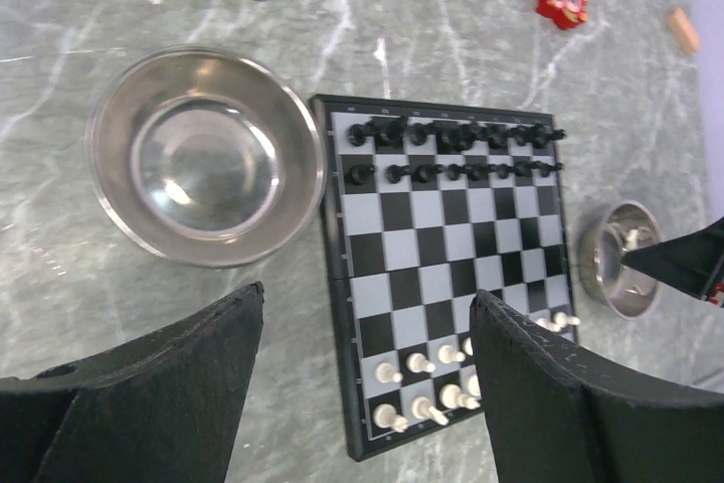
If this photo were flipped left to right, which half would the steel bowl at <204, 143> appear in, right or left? Right
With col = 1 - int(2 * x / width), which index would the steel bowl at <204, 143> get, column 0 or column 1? Column 1
